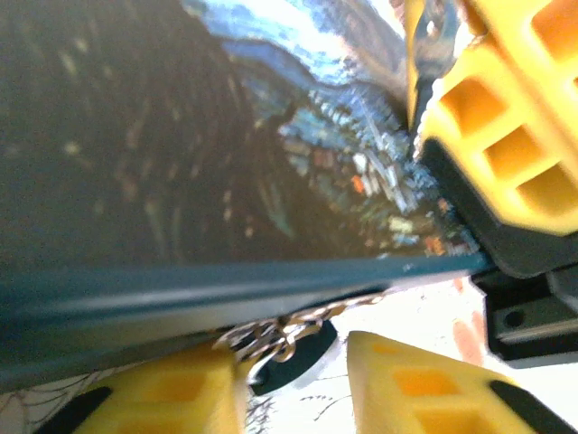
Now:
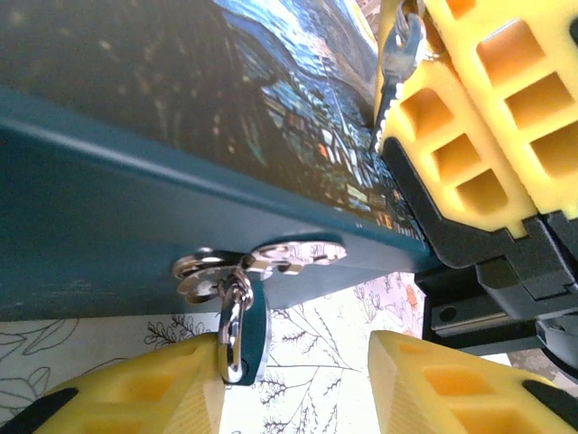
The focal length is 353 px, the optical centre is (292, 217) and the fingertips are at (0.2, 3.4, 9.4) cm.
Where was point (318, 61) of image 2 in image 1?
[338, 66]
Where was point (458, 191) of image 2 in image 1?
[519, 191]
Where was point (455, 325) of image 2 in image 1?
[523, 331]
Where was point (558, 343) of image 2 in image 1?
out of view
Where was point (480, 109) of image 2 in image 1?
[541, 95]
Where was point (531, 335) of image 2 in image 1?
out of view
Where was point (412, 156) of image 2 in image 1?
[458, 158]
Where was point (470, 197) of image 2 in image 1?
[535, 196]
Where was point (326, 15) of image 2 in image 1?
[341, 5]
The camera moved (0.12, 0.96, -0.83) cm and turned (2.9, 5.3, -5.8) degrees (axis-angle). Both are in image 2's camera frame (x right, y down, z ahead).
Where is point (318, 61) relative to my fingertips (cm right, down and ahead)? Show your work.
Match in image 1: (338, 66)
Lens distortion: small
With the camera's turn undone = (338, 66) rotated by (-2.9, -5.3, 5.8) degrees = (318, 92)
Parallax in y = 92 - 61 = 31 px
Pixels from centre = 92 - 217 = -125 px
Depth = (focal length * move down - pixels from centre * move ahead) / parallax = (353 * 0.96 - (-125) * (-0.83)) / 31 = (338.88 - 103.75) / 31 = 235.13 / 31 = 7.6 cm
Right of the camera = (x - centre x) * depth / focal length = (318 - 292) * 7.6 / 353 = 0.6 cm
Down from the camera = (y - centre y) * depth / focal length = (61 - 217) * 7.6 / 353 = -3.4 cm
From the fingertips = (right, down, depth) - fingertips = (0.6, -3.4, 7.6) - (0.2, 3.4, 9.4) = (0.4, -6.8, -1.8) cm
Between the fingers? no
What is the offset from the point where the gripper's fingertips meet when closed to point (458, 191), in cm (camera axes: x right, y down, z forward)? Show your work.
Match in image 1: (519, 191)
Lens distortion: small
With the camera's turn undone = (519, 191) rotated by (-2.9, -5.3, 5.8) degrees = (476, 230)
Parallax in y = 230 - 191 = 39 px
Pixels from centre = 230 - 217 = 13 px
Depth = (focal length * move down - pixels from centre * move ahead) / parallax = (353 * 0.96 - 13 * (-0.83)) / 39 = (338.88 - (-10.79)) / 39 = 349.67 / 39 = 9.0 cm
Right of the camera = (x - centre x) * depth / focal length = (458 - 292) * 9.0 / 353 = 4.2 cm
Down from the camera = (y - centre y) * depth / focal length = (191 - 217) * 9.0 / 353 = -0.7 cm
From the fingertips = (right, down, depth) - fingertips = (4.2, -0.7, 9.0) - (0.2, 3.4, 9.4) = (4.0, -4.1, -0.4) cm
Between the fingers? no
